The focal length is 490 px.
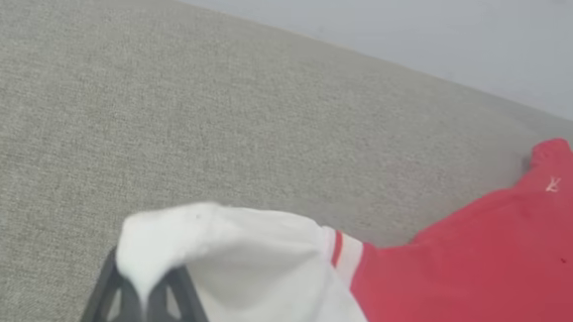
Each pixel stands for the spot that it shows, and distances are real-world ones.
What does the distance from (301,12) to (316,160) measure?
419 millimetres

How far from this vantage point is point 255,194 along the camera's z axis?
0.246m

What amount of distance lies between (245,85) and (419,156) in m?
0.122

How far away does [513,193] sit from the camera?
1.157ft

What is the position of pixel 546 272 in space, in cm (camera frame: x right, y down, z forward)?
(14.5, 6.5, 30.6)

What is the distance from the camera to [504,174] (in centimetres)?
37.4

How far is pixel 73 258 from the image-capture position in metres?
0.175

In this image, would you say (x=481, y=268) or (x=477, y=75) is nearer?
(x=481, y=268)

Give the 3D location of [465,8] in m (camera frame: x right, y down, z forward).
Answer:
(0.220, -0.191, 0.707)

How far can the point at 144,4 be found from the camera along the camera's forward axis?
0.386 meters

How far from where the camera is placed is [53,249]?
0.570ft

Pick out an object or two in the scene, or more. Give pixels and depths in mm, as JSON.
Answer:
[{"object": "garment", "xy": [552, 316], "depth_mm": 271}]

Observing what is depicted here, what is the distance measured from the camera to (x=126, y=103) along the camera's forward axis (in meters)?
0.261

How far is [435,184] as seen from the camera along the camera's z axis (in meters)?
0.324

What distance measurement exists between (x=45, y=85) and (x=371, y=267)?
0.193 metres

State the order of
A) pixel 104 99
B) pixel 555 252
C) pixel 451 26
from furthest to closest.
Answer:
pixel 451 26 > pixel 555 252 > pixel 104 99

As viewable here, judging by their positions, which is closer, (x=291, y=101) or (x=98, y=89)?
(x=98, y=89)

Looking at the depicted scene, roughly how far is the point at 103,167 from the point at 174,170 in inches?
1.40
